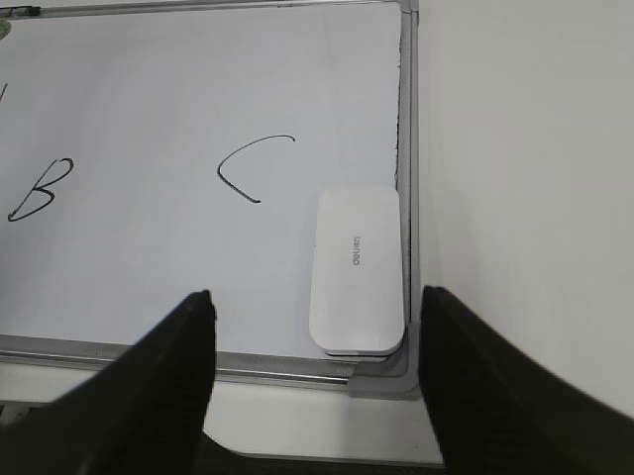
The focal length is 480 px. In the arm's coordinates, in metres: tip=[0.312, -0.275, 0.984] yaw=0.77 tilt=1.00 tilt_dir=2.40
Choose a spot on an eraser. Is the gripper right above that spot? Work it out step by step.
Eraser: pixel (358, 269)
Going straight down, the gripper lands at: (343, 449)
Offset right in the picture: about 0.017 m
Offset up in the picture: about 0.108 m
Picture right, in the arm's axes = (cos(yaw), sin(yaw)) = (cos(0.77), sin(0.77)) = (0.718, 0.696)
Picture up, in the arm's axes = (-sin(yaw), cos(yaw)) = (-0.696, 0.718)
Move = offset right * picture right + offset up * picture up = 0.017 * (0.718, 0.696) + 0.108 * (-0.696, 0.718) = (-0.063, 0.089) m
Goal = tip + move = (0.312, -0.275) + (-0.063, 0.089) = (0.249, -0.186) m
Length of the move = sqrt((-0.063)^2 + 0.089^2) = 0.109 m
Lined up (within 0.02 m)? 0.109 >= 0.02, so no
